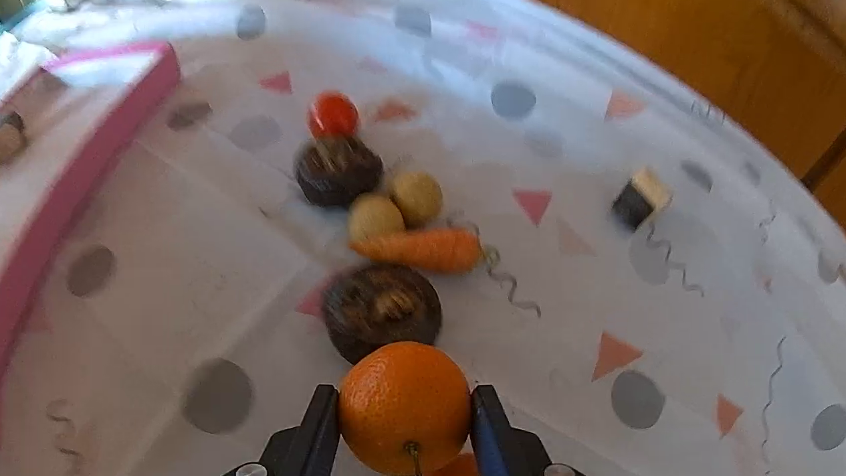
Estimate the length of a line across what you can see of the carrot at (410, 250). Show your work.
Physical span: about 5.7 cm
Endpoints: (353, 250), (481, 250)
Apparent span = 481 - 353 = 128 px
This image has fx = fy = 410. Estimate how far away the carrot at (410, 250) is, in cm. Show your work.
Distance = focal length * physical span / apparent span = 410 * 5.7 / 128 = 18.3 cm
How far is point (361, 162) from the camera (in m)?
0.194
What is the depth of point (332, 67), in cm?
26.2
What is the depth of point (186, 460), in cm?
13.9
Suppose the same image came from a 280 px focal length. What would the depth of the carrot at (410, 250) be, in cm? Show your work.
Distance = focal length * physical span / apparent span = 280 * 5.7 / 128 = 12.5 cm
